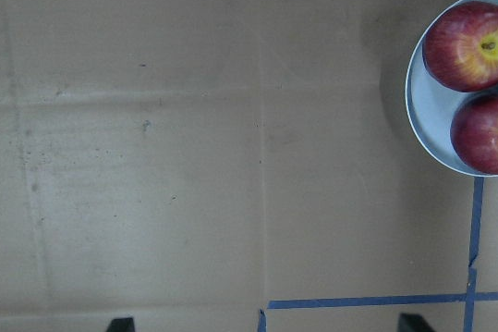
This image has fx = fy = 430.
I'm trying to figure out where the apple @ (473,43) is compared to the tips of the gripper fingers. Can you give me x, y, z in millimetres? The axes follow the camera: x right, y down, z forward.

(193, -166, 203)

